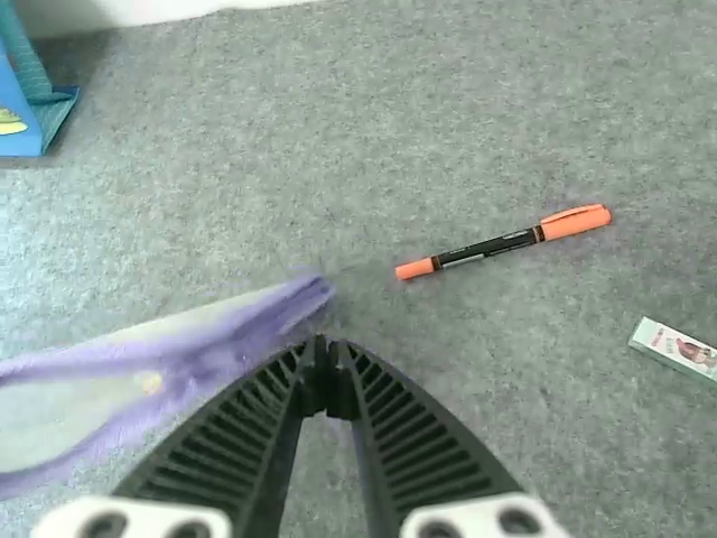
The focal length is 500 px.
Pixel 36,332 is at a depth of 42.5 cm.
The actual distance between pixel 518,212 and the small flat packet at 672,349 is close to 12.4 cm.
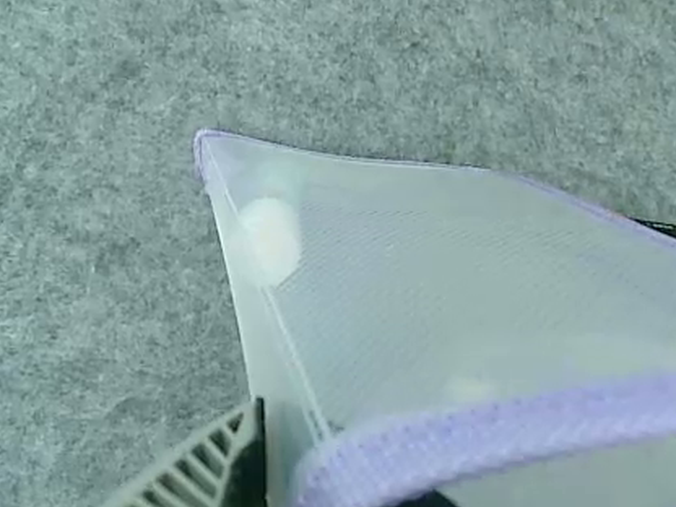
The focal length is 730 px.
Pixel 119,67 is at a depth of 27.7 cm.
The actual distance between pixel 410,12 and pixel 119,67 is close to 12.2 cm.
